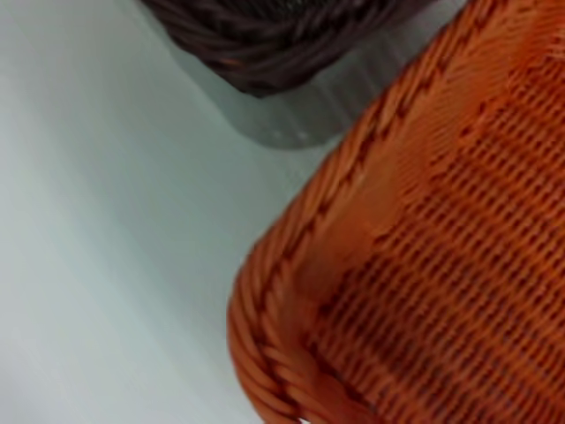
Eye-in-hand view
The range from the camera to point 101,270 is 228 millimetres.
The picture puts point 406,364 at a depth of 239 millimetres.
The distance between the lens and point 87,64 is 248 millimetres.
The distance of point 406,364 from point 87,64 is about 198 millimetres.
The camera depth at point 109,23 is 256 millimetres.
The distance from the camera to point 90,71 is 248 millimetres.
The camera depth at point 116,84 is 249 millimetres.
